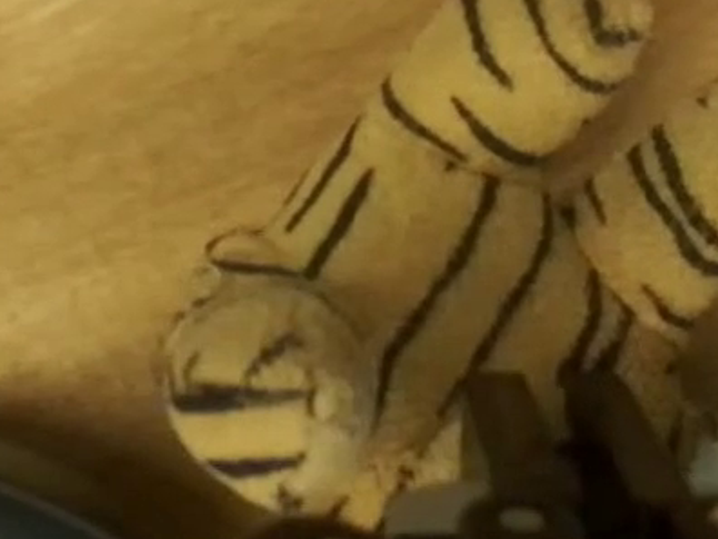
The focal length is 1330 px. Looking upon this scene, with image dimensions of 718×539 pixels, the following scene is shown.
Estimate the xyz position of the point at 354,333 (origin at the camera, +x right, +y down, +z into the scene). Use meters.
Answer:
(-0.001, 0.008, 0.172)

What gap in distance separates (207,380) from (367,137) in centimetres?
5.0

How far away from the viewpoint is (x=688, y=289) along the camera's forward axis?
19.8 cm

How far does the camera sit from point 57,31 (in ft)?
0.779

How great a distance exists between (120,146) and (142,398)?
4.8 centimetres

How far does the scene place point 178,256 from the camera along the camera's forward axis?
246mm

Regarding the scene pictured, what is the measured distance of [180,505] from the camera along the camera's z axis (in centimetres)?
25.4

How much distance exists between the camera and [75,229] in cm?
24.4

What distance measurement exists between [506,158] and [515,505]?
75mm

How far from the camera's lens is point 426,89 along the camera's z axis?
7.49 inches

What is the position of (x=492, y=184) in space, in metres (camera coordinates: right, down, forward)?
(0.019, -0.012, 0.194)

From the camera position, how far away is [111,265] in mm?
246

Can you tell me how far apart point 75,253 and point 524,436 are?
122 mm

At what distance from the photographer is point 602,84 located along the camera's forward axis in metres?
0.191

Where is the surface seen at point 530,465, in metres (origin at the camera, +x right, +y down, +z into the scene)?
(0.018, 0.021, 0.141)

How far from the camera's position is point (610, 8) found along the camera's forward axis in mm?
188

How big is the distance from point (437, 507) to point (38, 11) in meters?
0.133
